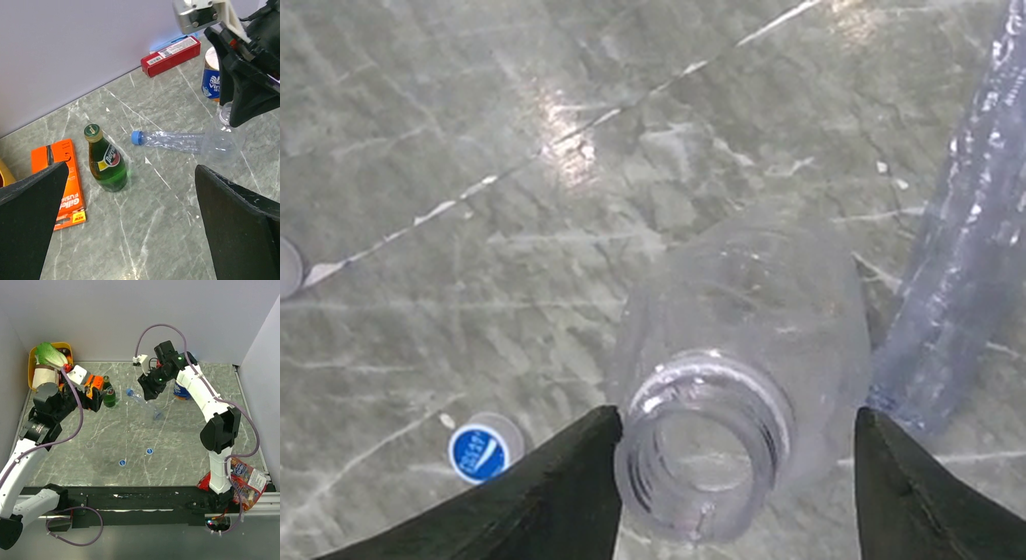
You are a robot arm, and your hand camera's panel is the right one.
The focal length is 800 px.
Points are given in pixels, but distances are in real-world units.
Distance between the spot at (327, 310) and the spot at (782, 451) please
It comes to 0.303 metres.
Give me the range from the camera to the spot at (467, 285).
The depth is 0.370 metres.
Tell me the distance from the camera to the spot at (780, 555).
Its depth is about 0.354 metres.
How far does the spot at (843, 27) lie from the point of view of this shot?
Approximately 0.310 metres.
